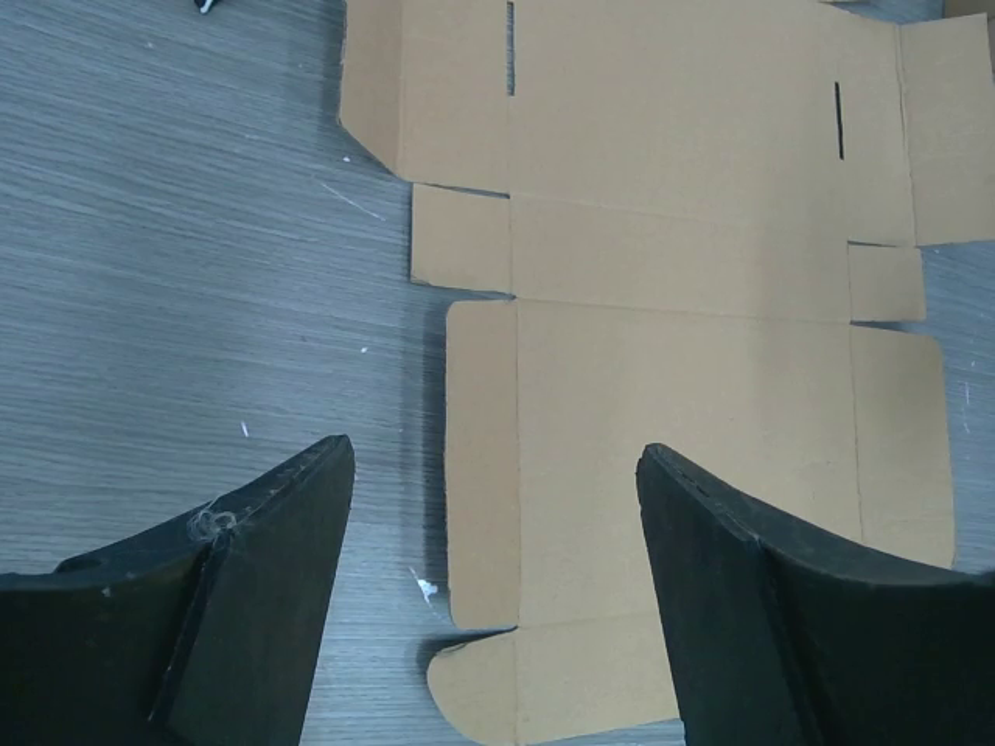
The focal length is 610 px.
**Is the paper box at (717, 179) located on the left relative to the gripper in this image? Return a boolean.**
false

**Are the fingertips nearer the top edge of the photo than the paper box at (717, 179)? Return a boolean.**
false

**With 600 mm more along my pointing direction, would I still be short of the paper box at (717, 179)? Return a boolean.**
false

